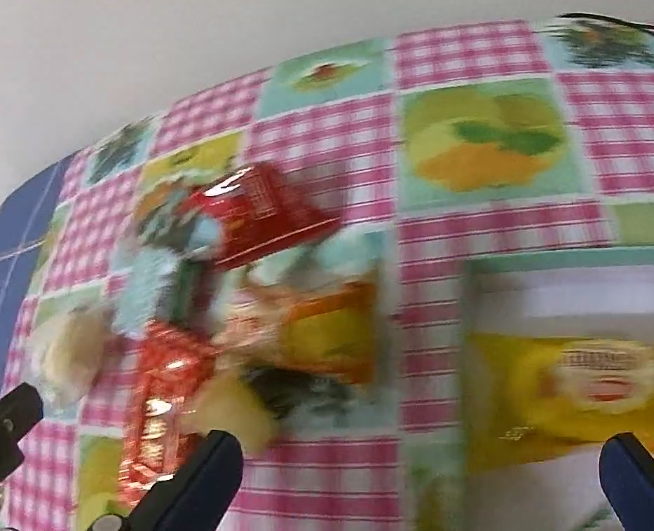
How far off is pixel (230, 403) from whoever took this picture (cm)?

About 19.8 centimetres from the camera.

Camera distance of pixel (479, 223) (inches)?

9.2 inches, roughly.

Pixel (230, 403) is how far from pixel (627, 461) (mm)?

About 172 millimetres apart.

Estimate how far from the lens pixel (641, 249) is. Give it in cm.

Maybe 16.2 centimetres.

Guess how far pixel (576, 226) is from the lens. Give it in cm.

21.1 centimetres, roughly.

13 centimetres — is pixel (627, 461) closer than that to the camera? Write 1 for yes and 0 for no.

1

